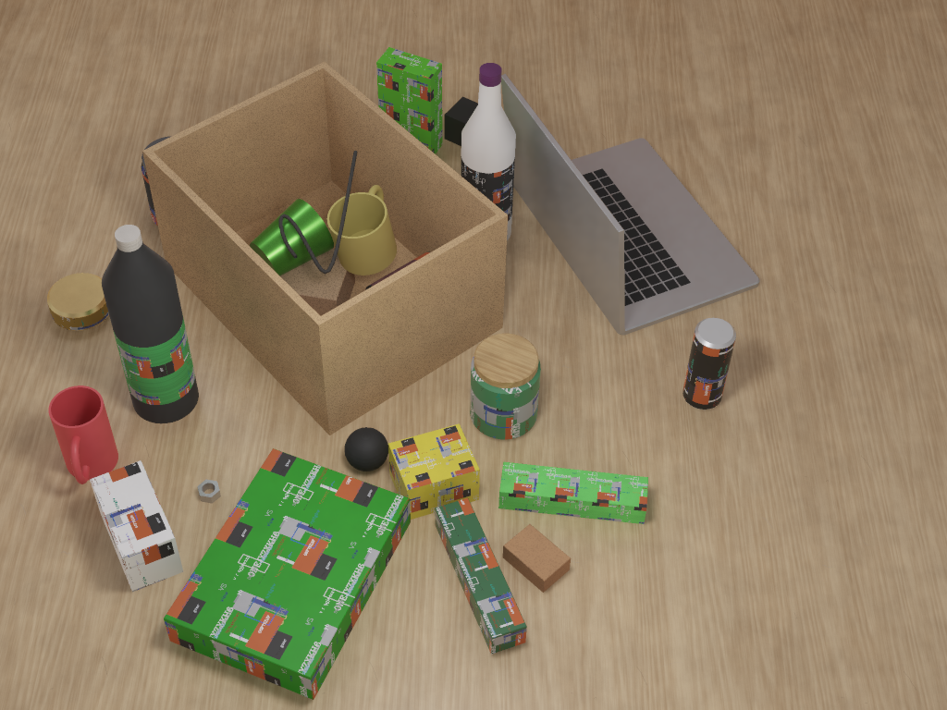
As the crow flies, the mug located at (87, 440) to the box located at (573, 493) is 0.61 m.
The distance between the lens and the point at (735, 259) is 2.13 m.
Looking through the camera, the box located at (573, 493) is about 1.83 m away.
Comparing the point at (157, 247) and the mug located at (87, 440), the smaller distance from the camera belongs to the mug located at (87, 440).
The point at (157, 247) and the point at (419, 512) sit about 0.61 m from each other.
